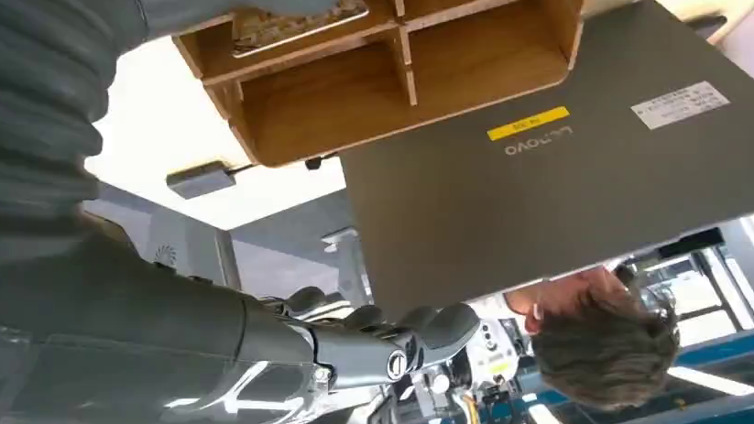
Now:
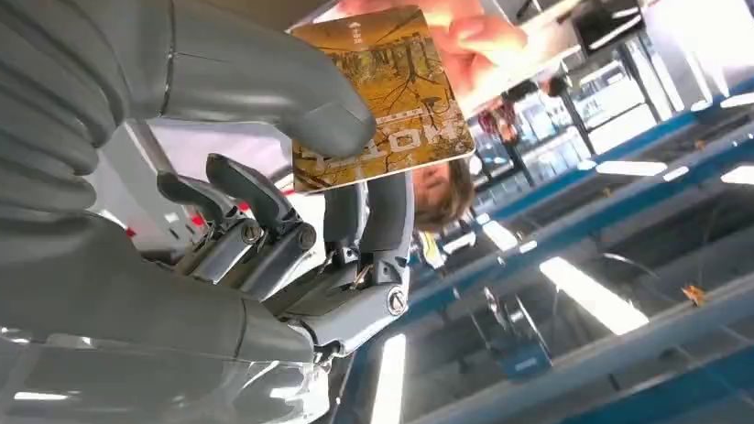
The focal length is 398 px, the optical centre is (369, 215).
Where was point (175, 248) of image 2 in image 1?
hidden
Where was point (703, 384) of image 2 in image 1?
out of view
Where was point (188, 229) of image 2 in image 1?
hidden
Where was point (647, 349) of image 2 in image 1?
out of view
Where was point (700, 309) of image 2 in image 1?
out of view
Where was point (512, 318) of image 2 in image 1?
out of view
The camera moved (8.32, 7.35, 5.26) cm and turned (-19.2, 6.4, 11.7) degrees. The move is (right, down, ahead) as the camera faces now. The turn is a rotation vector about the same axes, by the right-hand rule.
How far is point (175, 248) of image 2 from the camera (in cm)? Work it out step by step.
In image 1: hidden, so can't triangulate
Depth by eye ≈ 136.6 cm
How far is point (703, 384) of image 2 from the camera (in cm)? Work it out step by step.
In image 1: out of view, so can't triangulate
Depth by eye ≈ 182.9 cm
